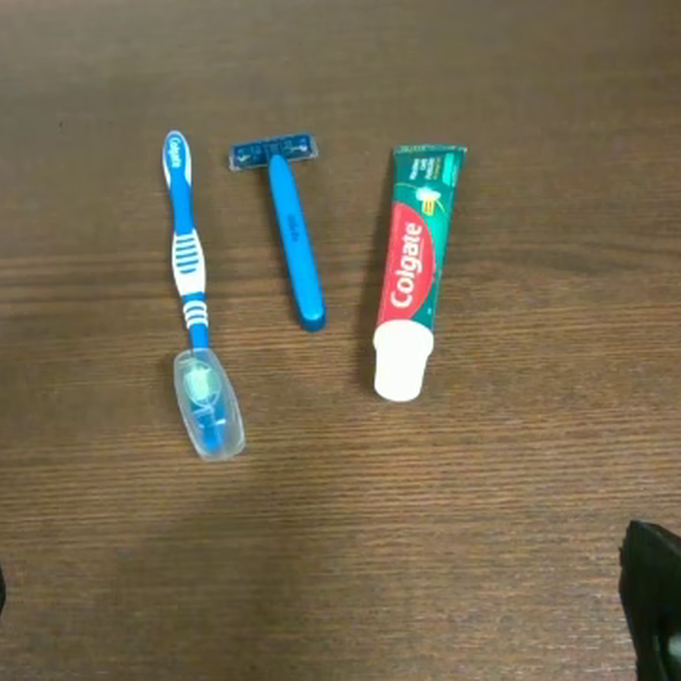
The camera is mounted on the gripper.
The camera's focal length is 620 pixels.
The camera sees the toothpaste tube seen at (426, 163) at a depth of 28.3 cm.
Projected onto the approach axis, the distance from the fingertips to the blue razor seen at (267, 152) comes to 24.1 cm.
The gap from the gripper tips to the blue toothbrush seen at (209, 405) is around 11.6 cm.
